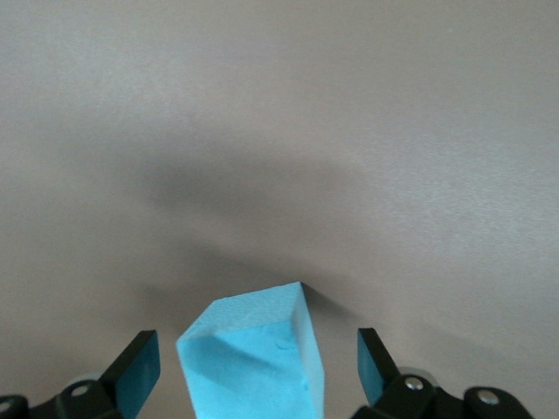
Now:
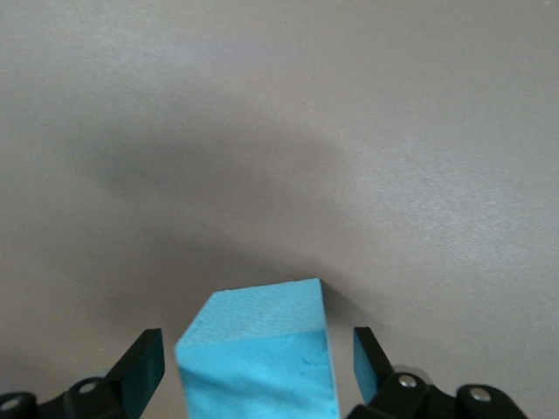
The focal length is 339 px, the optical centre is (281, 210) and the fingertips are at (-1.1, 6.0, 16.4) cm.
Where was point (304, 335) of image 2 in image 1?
[274, 325]
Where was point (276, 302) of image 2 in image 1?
[260, 303]
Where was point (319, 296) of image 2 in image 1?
[295, 295]
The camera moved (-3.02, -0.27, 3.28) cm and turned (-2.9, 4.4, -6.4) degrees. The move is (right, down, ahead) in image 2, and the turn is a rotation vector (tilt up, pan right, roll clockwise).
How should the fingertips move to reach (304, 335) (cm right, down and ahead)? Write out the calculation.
Match in image 1: (274, 325)
Lens distortion: small
Without the rotation = (274, 325) rotated by (2.9, -4.4, 6.4) degrees = (236, 304)
Shift in x = 236 - 304 = -68 px
Pixels from centre = 236 - 281 = -45 px
Depth = (focal length * move right - pixels from centre * move ahead) / shift = (339 * (-3.02) - (-45) * 3.28) / (-68) = (-1023.78 - (-147.6)) / (-68) = -876.18 / (-68) = 12.9 cm
Right of the camera = (x - centre x) * depth / focal length = (304 - 281) * 12.9 / 339 = 0.9 cm
Down from the camera = (y - centre y) * depth / focal length = (335 - 210) * 12.9 / 339 = 4.8 cm
Offset = (right, down, depth) - fingertips = (0.9, 4.8, 12.9) - (-1.1, 6.0, 16.4) = (2.0, -1.2, -3.5) cm
Would the fingertips close on that exact spot? maybe
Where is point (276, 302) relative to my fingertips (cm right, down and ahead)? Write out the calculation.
Match in image 1: (260, 303)
Lens distortion: small
Without the rotation = (260, 303) rotated by (2.9, -4.4, 6.4) degrees = (225, 281)
Shift in x = 225 - 276 = -51 px
Pixels from centre = 225 - 281 = -56 px
Depth = (focal length * move right - pixels from centre * move ahead) / shift = (339 * (-3.02) - (-56) * 3.28) / (-51) = (-1023.78 - (-183.68)) / (-51) = -840.1 / (-51) = 16.5 cm
Right of the camera = (x - centre x) * depth / focal length = (276 - 281) * 16.5 / 339 = -0.2 cm
Down from the camera = (y - centre y) * depth / focal length = (302 - 210) * 16.5 / 339 = 4.5 cm
Offset = (right, down, depth) - fingertips = (-0.2, 4.5, 16.5) - (-1.1, 6.0, 16.4) = (0.9, -1.5, 0.1) cm
Would the fingertips close on that exact spot? maybe
